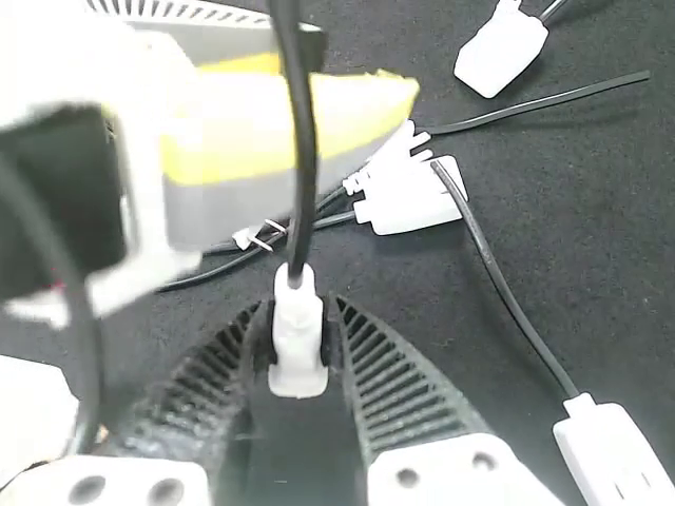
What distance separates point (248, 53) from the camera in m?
0.128

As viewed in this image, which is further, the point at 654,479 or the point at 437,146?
the point at 437,146

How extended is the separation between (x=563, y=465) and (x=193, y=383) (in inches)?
7.32

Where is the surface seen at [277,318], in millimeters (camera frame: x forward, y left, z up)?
(123, 14, -19)

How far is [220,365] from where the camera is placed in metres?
0.101

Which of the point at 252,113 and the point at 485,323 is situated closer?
the point at 252,113

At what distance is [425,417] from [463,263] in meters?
0.169

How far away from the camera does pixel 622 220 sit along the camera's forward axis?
24.8cm

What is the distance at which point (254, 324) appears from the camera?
0.387ft

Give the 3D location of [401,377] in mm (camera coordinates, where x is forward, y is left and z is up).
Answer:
(99, -14, -27)

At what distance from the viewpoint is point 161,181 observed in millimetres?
84

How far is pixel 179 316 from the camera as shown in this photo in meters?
0.254

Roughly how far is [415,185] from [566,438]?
133 mm

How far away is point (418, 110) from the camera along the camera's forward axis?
0.286m

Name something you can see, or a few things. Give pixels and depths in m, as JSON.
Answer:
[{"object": "small white plug", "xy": [296, 348], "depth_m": 0.125}, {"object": "white outlet socket", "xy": [617, 453], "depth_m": 0.193}]

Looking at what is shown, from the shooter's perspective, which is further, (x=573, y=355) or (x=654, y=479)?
(x=573, y=355)

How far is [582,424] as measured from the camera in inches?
7.84
